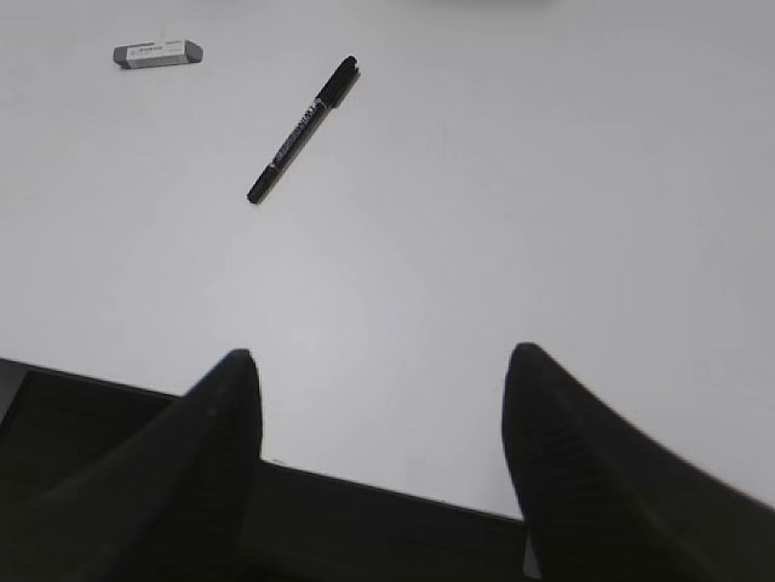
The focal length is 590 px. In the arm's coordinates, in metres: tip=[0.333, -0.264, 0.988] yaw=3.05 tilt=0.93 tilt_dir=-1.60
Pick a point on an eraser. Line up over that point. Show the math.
Eraser: at (162, 53)
Going straight down, the gripper lands at: (425, 565)
Error right in the picture ≈ -0.175 m
Error up in the picture ≈ 0.319 m
Picture right, in the arm's axes = (cos(yaw), sin(yaw)) = (cos(3.05), sin(3.05)) = (-0.996, 0.091)
Picture up, in the arm's axes = (-sin(yaw), cos(yaw)) = (-0.091, -0.996)
Move = error right * picture right + error up * picture up = -0.175 * (-0.996, 0.091) + 0.319 * (-0.091, -0.996) = (0.145, -0.334) m
New position = tip + move = (0.333, -0.264) + (0.145, -0.334) = (0.478, -0.598) m
Distance to move = sqrt(0.145^2 + (-0.334)^2) = 0.364 m
Lined up before moving (within 0.02 m)? 0.364 >= 0.02, so no
